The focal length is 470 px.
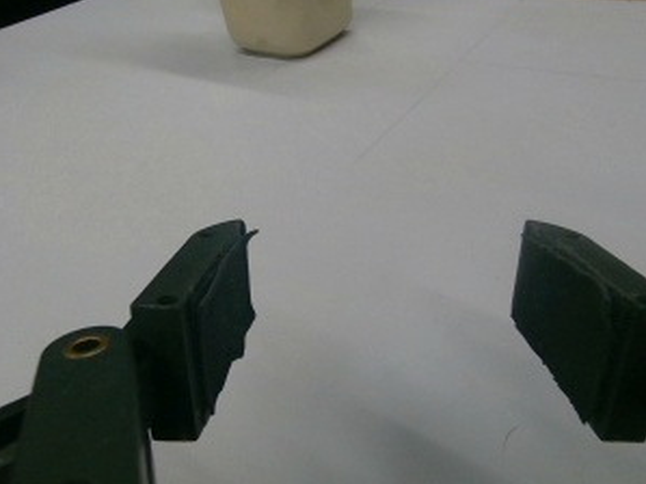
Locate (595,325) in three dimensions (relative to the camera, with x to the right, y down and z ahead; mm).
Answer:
(44, 14, 74)

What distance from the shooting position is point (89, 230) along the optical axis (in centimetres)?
22.0

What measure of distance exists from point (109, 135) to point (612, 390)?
0.30 m

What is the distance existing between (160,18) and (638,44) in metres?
0.42

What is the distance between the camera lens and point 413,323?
6.07 inches

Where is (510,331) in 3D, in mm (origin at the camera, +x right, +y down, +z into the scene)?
(60, 28, 146)

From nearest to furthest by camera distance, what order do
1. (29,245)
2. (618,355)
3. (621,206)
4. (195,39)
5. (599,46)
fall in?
(618,355) < (621,206) < (29,245) < (599,46) < (195,39)

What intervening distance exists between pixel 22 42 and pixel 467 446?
1.795ft

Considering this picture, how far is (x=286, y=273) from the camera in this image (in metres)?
0.18

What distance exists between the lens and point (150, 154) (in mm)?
267

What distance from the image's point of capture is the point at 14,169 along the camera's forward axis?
275mm

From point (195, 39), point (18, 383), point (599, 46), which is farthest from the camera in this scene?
point (195, 39)

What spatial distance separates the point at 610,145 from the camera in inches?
8.35

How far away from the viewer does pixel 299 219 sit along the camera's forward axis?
20.4 centimetres

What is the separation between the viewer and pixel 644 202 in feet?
0.59

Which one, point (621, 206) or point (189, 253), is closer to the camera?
point (189, 253)

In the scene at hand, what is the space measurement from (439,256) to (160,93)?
0.25 meters

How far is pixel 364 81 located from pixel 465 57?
2.85 inches

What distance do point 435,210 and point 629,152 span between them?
0.10 meters

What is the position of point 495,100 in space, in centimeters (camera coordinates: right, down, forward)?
(9.8, -8.0, 26.0)

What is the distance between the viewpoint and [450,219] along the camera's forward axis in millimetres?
190

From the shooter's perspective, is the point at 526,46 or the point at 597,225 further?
the point at 526,46

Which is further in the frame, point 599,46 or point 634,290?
point 599,46
